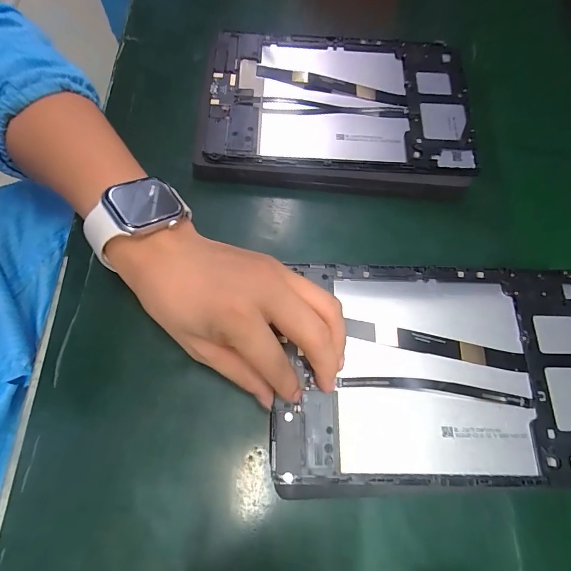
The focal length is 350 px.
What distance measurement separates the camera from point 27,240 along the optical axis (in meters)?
0.335

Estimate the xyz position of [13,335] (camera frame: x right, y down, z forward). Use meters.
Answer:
(-0.235, 0.042, 0.296)

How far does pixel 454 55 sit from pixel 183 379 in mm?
389

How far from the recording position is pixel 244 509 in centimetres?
24.4

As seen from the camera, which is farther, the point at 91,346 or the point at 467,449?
the point at 91,346

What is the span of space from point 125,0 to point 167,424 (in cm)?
78.5

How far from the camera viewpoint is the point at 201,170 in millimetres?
301

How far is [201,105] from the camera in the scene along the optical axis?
0.309m

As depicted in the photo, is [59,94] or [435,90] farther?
[435,90]

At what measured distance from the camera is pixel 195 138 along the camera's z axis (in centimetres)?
29.2

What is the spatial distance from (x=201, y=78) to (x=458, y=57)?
24.9 cm

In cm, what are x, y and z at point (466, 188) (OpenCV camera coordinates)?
(15.7, -8.5, 31.0)

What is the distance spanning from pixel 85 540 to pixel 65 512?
22 millimetres

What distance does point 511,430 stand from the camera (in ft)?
0.805

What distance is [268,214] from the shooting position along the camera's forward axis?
30.9 cm

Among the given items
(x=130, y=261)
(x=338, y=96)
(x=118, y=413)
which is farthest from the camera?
(x=338, y=96)

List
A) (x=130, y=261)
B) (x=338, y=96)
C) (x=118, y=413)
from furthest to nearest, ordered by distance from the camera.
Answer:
(x=338, y=96), (x=118, y=413), (x=130, y=261)

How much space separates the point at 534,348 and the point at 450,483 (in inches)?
4.50

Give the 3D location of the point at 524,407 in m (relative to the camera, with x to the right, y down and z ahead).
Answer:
(0.163, 0.083, 0.249)

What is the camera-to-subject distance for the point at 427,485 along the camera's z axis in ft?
0.771

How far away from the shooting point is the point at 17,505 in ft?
0.754

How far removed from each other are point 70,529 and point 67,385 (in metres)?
0.093

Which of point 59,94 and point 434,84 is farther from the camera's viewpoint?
point 434,84
